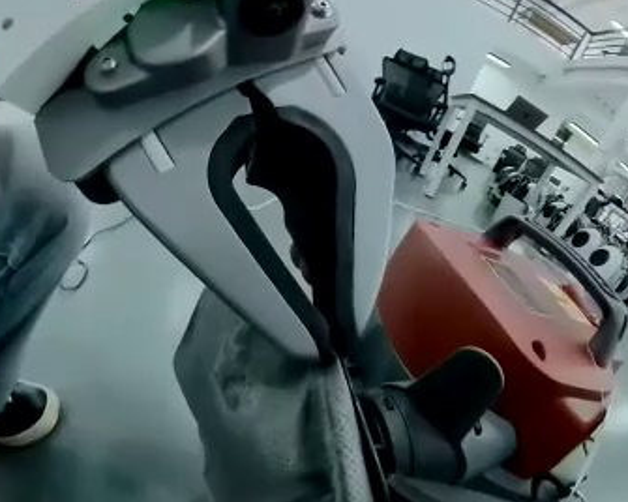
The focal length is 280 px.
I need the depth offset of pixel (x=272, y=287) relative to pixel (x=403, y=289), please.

-8.3 centimeters

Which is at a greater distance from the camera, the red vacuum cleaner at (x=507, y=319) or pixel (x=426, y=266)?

Pixel (x=426, y=266)

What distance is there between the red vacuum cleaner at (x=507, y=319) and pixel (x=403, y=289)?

7.1 centimeters

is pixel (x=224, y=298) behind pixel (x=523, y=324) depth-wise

No

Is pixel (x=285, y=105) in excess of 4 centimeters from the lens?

Yes

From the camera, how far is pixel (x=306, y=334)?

10.3 centimeters

